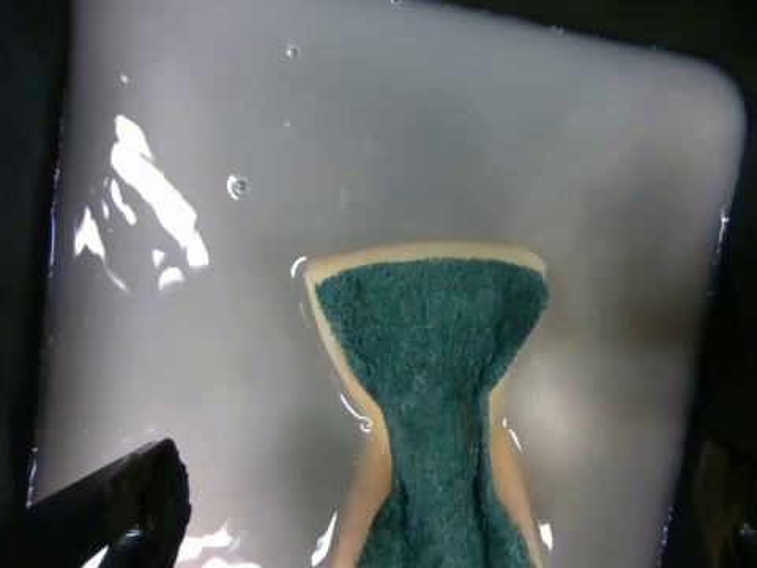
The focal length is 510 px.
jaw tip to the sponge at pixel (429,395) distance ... 1.5 centimeters
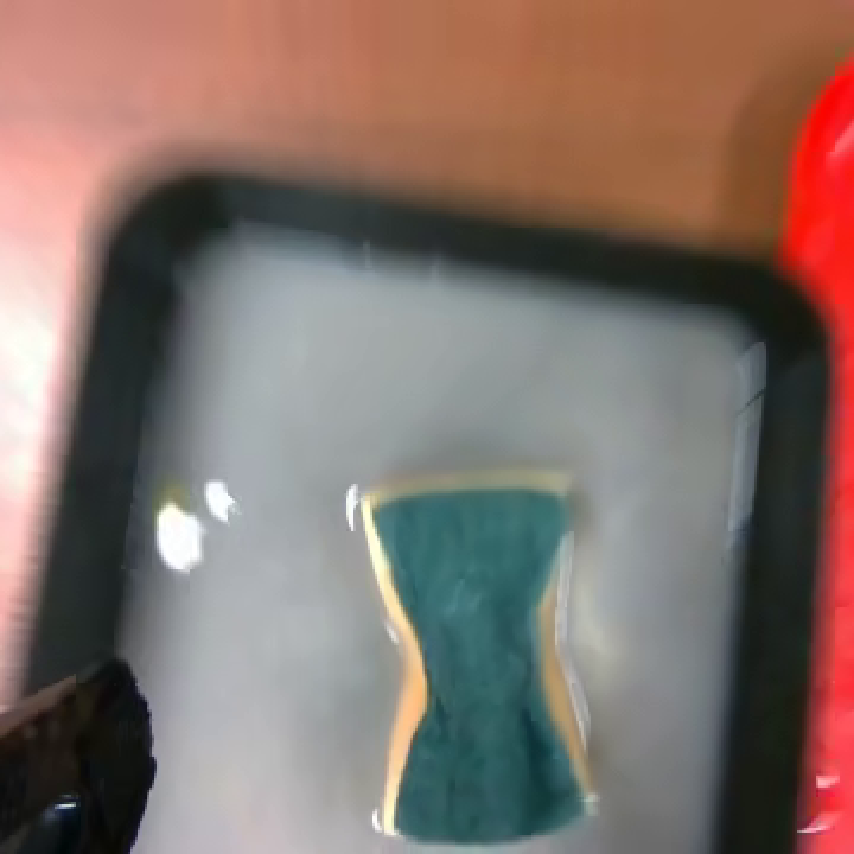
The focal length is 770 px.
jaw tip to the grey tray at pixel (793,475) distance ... 13.9 centimeters
